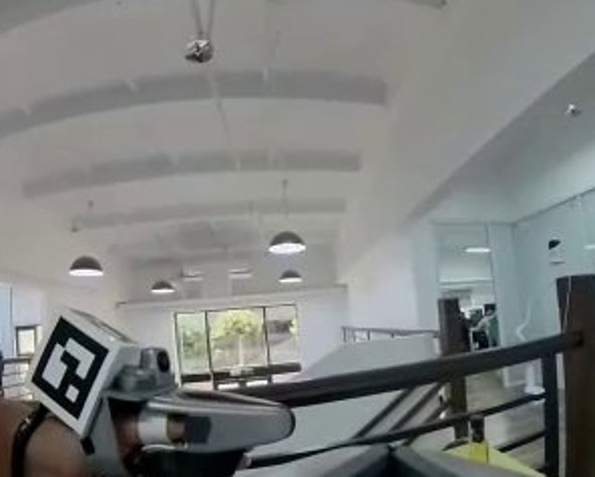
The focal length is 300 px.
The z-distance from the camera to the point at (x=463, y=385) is 205.8 cm.
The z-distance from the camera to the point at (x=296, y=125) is 413.0 cm.
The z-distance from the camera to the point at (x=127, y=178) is 468.6 cm.
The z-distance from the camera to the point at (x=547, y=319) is 289.9 cm.
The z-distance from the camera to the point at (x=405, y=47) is 282.3 cm.
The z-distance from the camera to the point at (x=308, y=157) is 490.1 cm.
